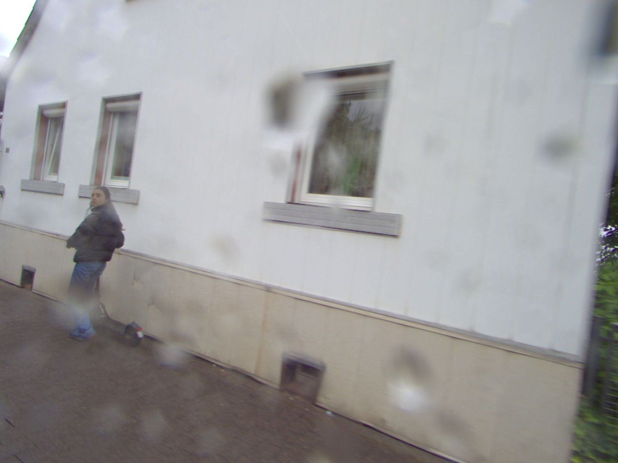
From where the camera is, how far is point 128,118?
5968 mm

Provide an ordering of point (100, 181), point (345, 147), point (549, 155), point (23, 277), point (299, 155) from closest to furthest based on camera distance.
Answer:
point (549, 155) < point (299, 155) < point (345, 147) < point (100, 181) < point (23, 277)

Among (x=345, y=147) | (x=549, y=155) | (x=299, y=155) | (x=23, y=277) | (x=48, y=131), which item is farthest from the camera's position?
(x=48, y=131)

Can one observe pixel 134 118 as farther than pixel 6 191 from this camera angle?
No

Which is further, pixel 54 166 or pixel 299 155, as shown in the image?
pixel 54 166

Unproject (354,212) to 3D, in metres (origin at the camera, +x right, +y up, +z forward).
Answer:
(0.40, 0.16, 3.41)

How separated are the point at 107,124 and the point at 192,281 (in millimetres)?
3023

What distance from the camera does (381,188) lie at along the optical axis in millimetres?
3310

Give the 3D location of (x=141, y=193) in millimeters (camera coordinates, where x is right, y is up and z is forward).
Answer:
(-2186, 472, 4909)

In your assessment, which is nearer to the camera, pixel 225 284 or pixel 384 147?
pixel 384 147

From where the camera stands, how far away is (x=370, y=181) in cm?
386

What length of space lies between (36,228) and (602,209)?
739 centimetres

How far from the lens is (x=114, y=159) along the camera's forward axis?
225 inches

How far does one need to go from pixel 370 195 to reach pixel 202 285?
80.1 inches

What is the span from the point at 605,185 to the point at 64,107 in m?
7.22

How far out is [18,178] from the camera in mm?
6682

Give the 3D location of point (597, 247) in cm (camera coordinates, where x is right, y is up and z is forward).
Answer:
(186, -10, 254)

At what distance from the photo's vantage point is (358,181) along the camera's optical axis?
3.79 meters

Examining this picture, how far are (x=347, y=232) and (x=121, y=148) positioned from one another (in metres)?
4.32

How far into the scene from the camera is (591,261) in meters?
2.55

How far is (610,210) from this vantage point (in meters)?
2.49

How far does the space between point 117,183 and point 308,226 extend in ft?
11.4

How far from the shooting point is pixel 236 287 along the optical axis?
154 inches
